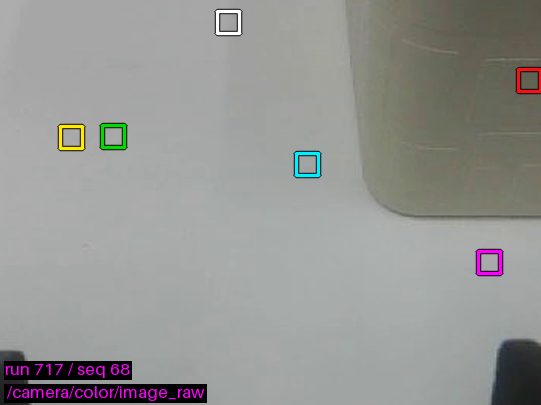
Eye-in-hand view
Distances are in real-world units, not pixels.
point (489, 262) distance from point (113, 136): 24.6cm
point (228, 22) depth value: 57.5cm
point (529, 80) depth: 35.9cm
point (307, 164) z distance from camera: 48.4cm
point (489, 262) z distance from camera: 43.6cm
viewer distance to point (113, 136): 49.9cm
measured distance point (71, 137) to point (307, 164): 15.4cm
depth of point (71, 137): 49.8cm
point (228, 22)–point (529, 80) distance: 27.5cm
